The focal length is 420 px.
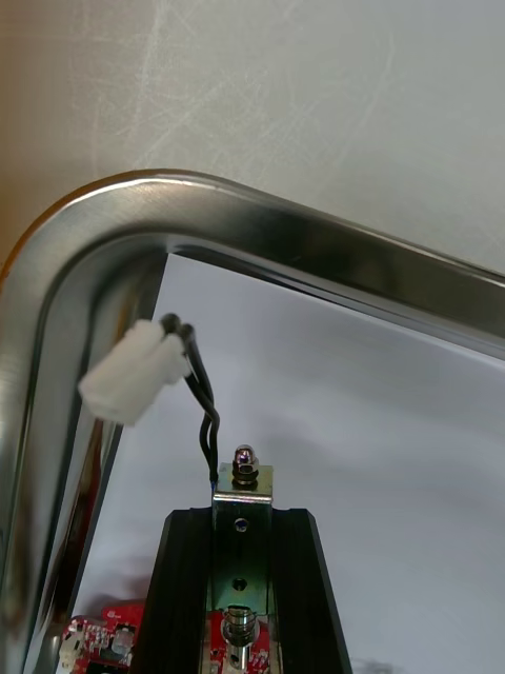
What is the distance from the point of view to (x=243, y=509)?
92 millimetres

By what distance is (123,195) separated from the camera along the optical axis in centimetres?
8.0

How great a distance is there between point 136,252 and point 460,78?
0.288 feet

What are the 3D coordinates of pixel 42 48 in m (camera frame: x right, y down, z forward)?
(-0.048, -0.066, 0.097)

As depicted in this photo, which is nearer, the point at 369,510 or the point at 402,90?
the point at 402,90

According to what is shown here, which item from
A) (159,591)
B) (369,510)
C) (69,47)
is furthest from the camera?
(369,510)

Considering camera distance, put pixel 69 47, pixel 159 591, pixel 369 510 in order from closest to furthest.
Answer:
pixel 159 591 < pixel 69 47 < pixel 369 510

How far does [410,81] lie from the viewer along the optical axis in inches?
3.87

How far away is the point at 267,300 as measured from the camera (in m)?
0.11

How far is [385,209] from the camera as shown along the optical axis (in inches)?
4.24

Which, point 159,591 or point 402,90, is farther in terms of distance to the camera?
point 402,90

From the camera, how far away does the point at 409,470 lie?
0.432 ft

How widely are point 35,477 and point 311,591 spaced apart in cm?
7.5

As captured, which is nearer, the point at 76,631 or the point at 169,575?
the point at 169,575

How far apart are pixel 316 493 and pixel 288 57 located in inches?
4.92

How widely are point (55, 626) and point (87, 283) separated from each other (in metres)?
0.13

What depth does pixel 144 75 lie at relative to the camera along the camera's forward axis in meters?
0.10

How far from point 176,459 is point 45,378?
2.07 inches

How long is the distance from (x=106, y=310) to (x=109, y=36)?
0.07 metres

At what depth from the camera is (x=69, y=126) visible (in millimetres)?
103

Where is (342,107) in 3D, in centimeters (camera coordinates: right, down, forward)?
(2.4, -5.3, 10.0)

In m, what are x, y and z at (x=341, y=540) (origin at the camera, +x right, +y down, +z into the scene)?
(0.034, 0.074, 0.141)

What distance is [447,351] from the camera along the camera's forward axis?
11.9cm
